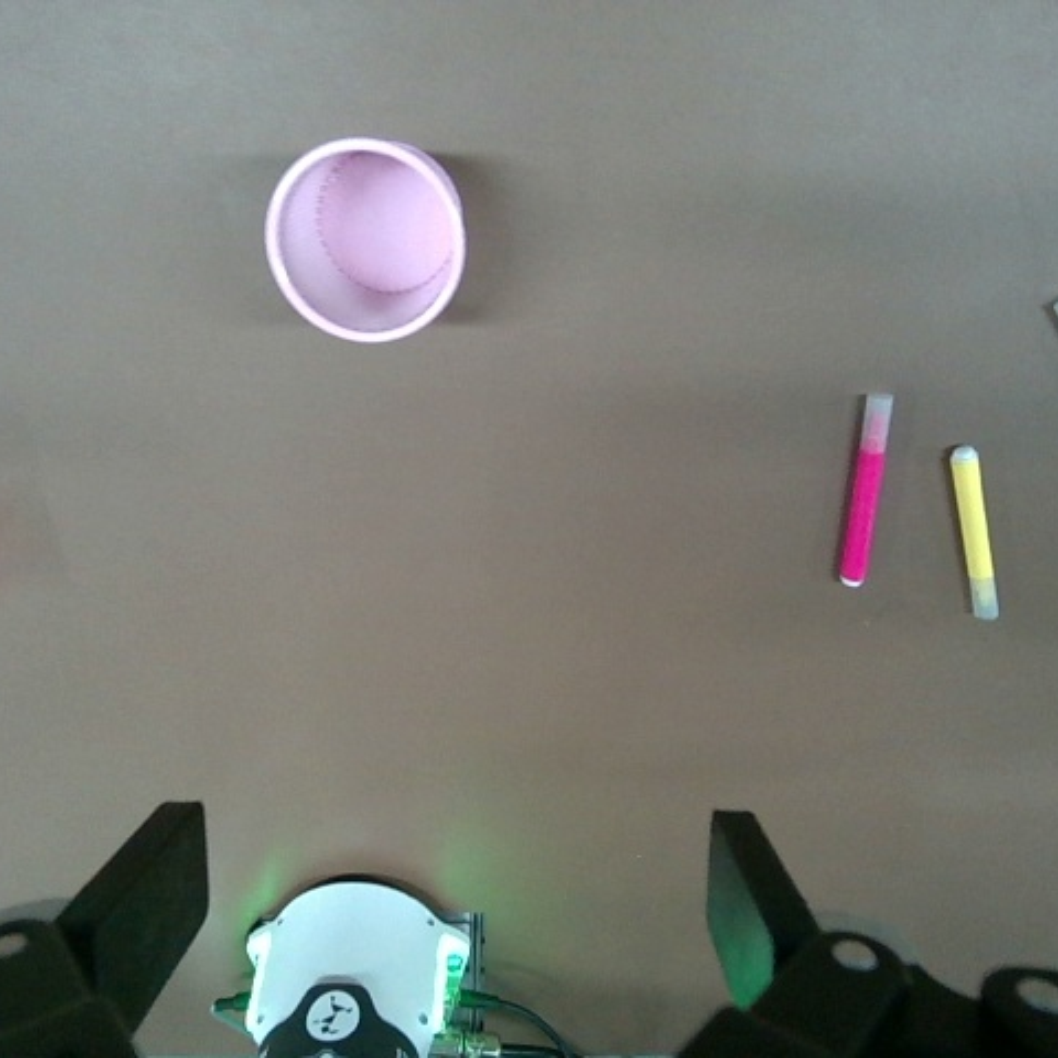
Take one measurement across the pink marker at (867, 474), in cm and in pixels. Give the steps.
Real size ≈ 13.0 cm
Endpoints: (852, 585), (879, 393)
Size in the image = √((879 - 852)² + (585 - 393)²) = 194 px
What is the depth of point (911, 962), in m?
0.75
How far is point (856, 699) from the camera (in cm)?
62.7
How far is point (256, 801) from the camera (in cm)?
66.1
